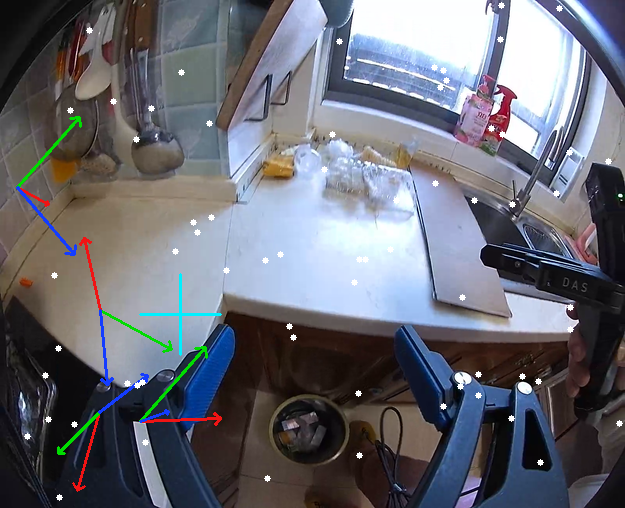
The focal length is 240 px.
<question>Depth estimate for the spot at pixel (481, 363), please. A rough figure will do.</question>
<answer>42 centimetres</answer>
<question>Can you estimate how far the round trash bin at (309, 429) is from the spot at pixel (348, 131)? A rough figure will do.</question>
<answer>101 centimetres</answer>
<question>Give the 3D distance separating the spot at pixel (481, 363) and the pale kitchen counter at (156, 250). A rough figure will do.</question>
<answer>68 centimetres</answer>
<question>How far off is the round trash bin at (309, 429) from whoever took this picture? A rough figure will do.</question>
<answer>74 centimetres</answer>
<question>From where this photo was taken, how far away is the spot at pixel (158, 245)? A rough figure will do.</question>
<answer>31 centimetres</answer>
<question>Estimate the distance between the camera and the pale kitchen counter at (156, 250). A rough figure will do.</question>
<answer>31 centimetres</answer>
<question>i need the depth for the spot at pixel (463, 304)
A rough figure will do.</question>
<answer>29 centimetres</answer>
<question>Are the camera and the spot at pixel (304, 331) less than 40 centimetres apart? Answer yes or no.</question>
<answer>yes</answer>
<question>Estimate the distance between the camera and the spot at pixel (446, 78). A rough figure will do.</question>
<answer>54 centimetres</answer>
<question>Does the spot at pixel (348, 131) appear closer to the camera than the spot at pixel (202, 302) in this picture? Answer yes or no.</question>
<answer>no</answer>
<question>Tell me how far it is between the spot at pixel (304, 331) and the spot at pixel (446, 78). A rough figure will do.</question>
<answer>89 centimetres</answer>
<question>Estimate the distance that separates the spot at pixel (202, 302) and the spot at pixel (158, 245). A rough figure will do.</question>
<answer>13 centimetres</answer>
